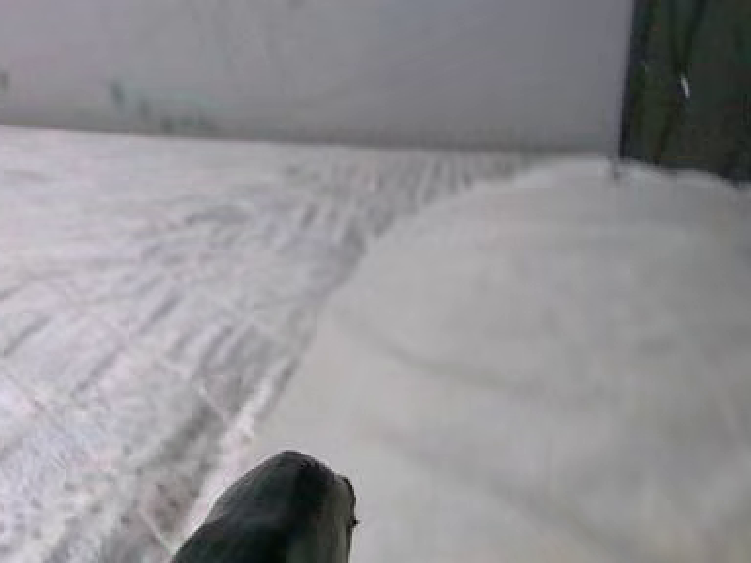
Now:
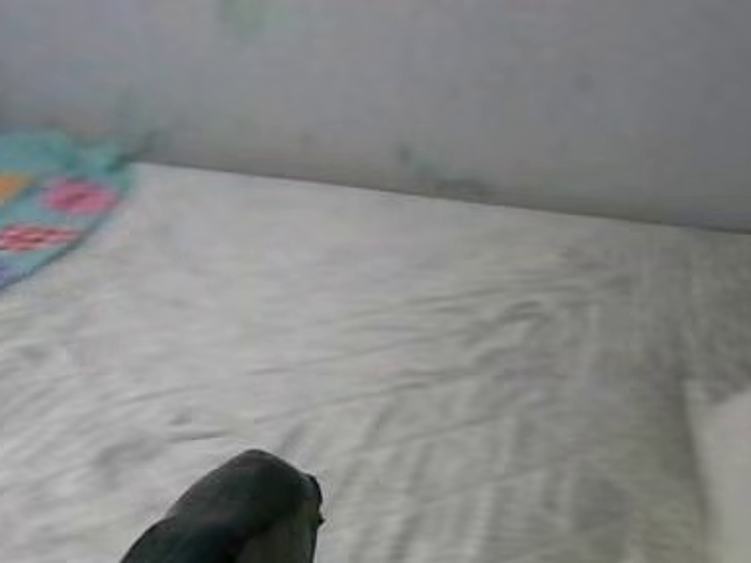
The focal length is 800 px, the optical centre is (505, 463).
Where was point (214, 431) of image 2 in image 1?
out of view
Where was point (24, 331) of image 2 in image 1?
out of view
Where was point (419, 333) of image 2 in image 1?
[85, 233]
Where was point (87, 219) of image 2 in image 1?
out of view
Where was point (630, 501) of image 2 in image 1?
[280, 349]
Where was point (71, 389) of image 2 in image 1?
out of view
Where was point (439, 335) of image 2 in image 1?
[108, 233]
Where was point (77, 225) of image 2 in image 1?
out of view
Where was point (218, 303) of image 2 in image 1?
out of view
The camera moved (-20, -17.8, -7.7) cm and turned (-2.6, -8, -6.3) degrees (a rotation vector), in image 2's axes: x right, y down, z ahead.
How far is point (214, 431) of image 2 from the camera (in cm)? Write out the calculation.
Match in image 1: out of view, so can't triangulate
Depth ≈ 80.5 cm
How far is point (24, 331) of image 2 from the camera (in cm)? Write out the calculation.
Match in image 1: out of view, so can't triangulate
Depth ≈ 95.0 cm
